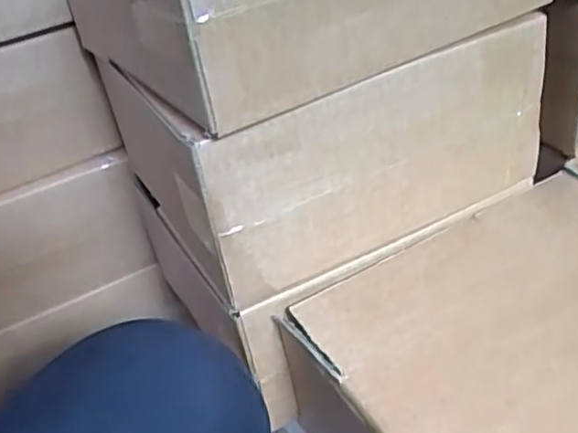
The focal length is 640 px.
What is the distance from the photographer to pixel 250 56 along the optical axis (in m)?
0.323

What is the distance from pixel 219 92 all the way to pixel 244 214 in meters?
0.085

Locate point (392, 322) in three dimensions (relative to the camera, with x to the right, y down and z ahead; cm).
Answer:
(6.5, 6.6, 40.6)

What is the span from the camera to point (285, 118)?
14.27 inches

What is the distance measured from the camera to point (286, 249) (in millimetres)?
409

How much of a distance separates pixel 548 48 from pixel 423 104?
112 mm

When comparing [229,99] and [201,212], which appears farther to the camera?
[201,212]

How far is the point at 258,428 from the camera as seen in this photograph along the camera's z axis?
36.4cm

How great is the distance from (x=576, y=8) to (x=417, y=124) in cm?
15.0

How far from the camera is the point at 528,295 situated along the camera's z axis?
408 mm

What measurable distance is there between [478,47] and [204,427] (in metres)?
0.283

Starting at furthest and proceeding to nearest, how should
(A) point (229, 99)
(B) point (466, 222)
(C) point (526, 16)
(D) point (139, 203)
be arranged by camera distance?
(D) point (139, 203)
(B) point (466, 222)
(C) point (526, 16)
(A) point (229, 99)

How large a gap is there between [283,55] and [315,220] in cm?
11.7

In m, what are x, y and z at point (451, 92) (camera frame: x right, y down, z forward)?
(0.105, -0.080, 0.414)

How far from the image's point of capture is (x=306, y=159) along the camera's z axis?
38.2 centimetres

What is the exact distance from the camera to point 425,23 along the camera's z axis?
380mm

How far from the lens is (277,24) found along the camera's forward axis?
32.7 centimetres

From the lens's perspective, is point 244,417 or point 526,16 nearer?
point 244,417

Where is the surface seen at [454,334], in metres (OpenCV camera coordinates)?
(0.099, 0.071, 0.387)

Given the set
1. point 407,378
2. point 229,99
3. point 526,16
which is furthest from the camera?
point 526,16

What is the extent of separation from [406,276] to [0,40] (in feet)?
1.167

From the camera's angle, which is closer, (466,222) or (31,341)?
(466,222)

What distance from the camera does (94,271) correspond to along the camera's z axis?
620mm
